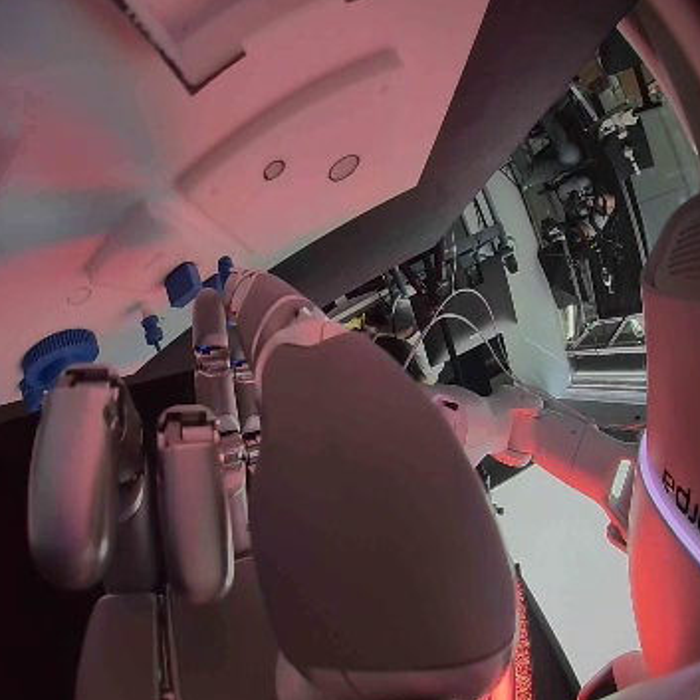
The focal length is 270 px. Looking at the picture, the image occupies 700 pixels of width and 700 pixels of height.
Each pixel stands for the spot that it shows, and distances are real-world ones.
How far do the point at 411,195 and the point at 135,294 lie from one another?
28.0 centimetres

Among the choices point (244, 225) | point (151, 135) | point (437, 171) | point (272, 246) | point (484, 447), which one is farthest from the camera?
point (484, 447)

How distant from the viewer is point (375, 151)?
15.9 cm

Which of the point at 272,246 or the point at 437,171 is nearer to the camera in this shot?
the point at 272,246

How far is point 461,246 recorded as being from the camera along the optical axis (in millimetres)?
1387

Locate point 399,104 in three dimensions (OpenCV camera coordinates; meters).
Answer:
(0.031, -0.107, 0.126)

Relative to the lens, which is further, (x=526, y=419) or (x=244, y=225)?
(x=526, y=419)

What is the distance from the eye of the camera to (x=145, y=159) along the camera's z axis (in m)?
0.08

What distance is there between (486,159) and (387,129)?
204 millimetres

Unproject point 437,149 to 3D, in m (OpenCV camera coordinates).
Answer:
(0.081, -0.142, 0.213)

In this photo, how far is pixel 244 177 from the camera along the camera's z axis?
0.12 meters

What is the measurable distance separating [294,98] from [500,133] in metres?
0.23

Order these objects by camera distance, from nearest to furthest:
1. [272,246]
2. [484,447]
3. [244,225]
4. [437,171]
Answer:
[244,225]
[272,246]
[437,171]
[484,447]

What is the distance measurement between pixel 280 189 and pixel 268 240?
58mm

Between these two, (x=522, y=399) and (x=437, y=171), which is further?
(x=522, y=399)

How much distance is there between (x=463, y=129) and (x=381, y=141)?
100 mm

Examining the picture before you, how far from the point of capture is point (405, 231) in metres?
0.42

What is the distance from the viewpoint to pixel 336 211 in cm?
21.4

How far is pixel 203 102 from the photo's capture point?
2.94 inches

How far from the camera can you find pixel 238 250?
18.2cm

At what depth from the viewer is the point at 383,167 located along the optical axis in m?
0.19

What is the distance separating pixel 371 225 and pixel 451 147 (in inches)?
4.88

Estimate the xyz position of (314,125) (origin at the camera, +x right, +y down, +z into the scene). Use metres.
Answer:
(-0.013, -0.085, 0.111)
